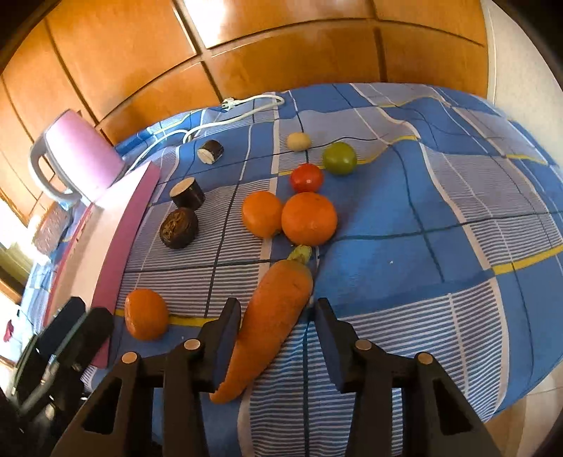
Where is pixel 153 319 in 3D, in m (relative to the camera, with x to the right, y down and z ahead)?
(-0.087, 0.053, 0.128)

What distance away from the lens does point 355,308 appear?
0.119 meters

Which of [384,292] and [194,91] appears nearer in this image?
[384,292]

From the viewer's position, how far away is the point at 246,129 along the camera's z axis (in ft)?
1.001

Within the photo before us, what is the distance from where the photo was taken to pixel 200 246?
0.187m

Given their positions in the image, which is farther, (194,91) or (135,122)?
(135,122)

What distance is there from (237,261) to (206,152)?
0.182 metres

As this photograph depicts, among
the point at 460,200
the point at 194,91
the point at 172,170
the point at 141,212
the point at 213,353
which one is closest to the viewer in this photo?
the point at 213,353

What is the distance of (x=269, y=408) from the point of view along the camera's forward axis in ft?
0.315

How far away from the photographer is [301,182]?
179 mm

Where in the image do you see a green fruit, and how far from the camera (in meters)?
(340, 158), 0.180 meters

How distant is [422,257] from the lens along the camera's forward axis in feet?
0.404

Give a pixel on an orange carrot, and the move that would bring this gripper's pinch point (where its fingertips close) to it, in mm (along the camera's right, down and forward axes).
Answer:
[271, 323], offset (-4, 5, -22)

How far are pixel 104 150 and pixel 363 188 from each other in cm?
50.5

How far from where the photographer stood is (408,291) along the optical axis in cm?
11.4

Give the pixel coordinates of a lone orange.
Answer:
(146, 315)

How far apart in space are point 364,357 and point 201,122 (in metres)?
0.488

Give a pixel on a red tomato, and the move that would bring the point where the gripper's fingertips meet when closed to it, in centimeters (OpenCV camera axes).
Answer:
[307, 178], offset (2.5, -9.4, 4.9)

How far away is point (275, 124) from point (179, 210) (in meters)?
0.205

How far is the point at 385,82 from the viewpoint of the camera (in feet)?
1.095

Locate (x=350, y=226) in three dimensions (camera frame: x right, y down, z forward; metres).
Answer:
(0.055, -0.014, 0.154)
